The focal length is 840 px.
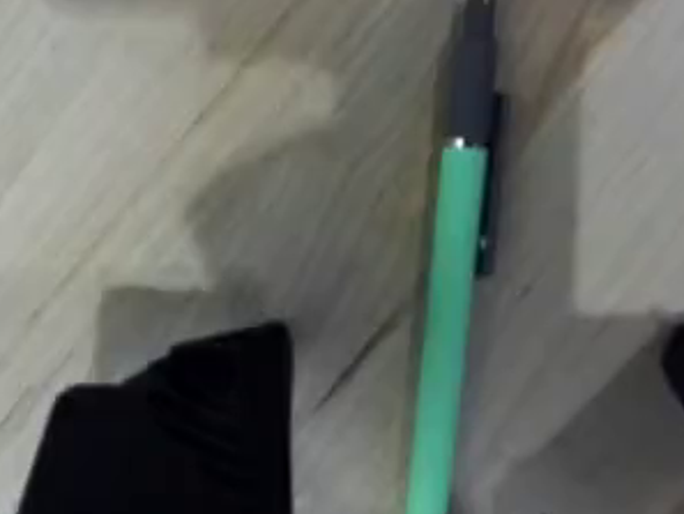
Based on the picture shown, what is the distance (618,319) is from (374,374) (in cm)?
6.2

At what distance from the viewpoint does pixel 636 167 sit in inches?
8.11

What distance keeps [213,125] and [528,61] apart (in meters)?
0.075

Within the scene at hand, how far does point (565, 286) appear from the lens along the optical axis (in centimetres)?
20.9

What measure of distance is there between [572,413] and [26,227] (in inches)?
5.58

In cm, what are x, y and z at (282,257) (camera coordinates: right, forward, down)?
(-1.4, 20.1, 0.0)

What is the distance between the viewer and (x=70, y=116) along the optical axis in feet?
0.627

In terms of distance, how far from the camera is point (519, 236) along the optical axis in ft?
0.675

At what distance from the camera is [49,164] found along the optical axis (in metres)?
0.192

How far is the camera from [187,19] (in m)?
0.190

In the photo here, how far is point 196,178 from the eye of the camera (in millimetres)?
196

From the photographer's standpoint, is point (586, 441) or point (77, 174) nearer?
point (77, 174)

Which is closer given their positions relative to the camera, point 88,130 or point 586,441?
point 88,130

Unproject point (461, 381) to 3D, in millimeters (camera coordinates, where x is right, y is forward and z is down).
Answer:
(29, 205, 30)

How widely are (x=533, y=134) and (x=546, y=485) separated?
0.291ft

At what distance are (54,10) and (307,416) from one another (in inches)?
4.42

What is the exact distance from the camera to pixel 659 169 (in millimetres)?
207

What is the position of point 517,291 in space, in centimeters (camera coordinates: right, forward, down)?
(4.3, 20.8, 0.9)

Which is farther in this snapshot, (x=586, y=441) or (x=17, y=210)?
(x=586, y=441)

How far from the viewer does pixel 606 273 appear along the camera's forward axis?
8.25 inches
